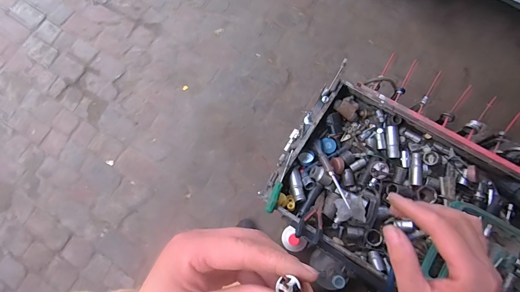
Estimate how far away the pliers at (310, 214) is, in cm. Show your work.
Opposite edges: (323, 192), (295, 236)
Real span across the view ~ 11.5 cm
Apparent span = sqrt((323 - 295)**2 + (236 - 192)**2) = 52 px
Focal length ~ 310 px
Distance from the camera = focal length * real span / apparent span = 310 * 11.5 / 52 = 68.6 cm
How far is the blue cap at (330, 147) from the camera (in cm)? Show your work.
Opposite edges: (329, 137), (329, 154)
Real span across the view ~ 4.0 cm
Apparent span = 154 - 137 = 17 px
Distance from the camera = focal length * real span / apparent span = 310 * 4.0 / 17 = 72.9 cm
